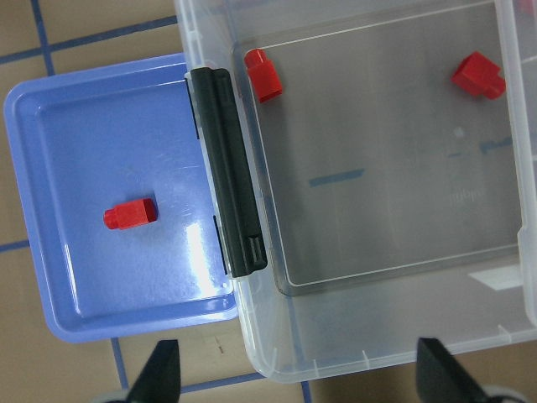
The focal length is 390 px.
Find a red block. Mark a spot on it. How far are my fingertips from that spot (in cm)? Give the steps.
Where the fingertips would meet: pixel (300, 342), depth ≈ 16.0 cm
Red block: pixel (135, 213), depth ≈ 47.4 cm
Ahead = object depth − fingertip depth = 47.4 − 16.0 = 31.4 cm
Right of the fingertips ≈ -17.8 cm
Down from the fingertips ≈ -4.3 cm
Distance = √(ahead² + right² + down²) = √(31.4² + (-17.8)² + (-4.3)²) = 36.3 cm
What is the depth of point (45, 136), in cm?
50.4
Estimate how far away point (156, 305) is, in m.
0.513
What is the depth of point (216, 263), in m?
0.508
